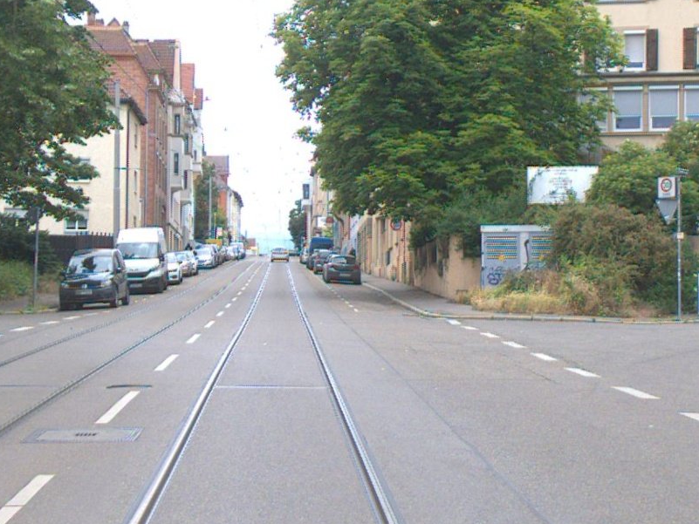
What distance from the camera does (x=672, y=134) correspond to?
5422cm

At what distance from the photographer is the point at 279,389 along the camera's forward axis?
1618 centimetres

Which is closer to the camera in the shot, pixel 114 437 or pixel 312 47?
pixel 114 437

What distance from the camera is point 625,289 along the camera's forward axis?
40961 mm

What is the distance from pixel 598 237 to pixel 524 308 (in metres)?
4.23

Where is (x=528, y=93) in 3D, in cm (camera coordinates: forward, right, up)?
(5233, 663, 596)

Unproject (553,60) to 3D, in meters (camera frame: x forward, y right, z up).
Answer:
(52.14, 7.53, 7.10)

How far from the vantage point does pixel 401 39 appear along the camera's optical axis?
54.0 meters

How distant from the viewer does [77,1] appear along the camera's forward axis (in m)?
42.8

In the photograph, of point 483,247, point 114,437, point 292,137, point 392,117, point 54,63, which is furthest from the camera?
point 292,137

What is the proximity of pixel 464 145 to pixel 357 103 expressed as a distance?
421 centimetres

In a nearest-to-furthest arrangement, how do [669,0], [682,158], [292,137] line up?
[682,158] → [292,137] → [669,0]

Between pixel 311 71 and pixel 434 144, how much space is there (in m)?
6.71

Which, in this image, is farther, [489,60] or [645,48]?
[645,48]

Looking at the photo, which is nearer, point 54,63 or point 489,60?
point 54,63

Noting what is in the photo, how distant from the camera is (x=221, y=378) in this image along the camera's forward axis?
58.4ft

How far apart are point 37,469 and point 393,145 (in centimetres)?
4165

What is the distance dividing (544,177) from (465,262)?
3.89 metres

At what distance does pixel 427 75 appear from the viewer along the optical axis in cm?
5193

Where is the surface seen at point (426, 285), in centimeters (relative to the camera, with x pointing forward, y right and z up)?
(5737, 312, -90)

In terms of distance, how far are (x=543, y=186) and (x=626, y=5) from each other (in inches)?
847

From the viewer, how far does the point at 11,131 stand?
4569cm

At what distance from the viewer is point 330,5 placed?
181 ft
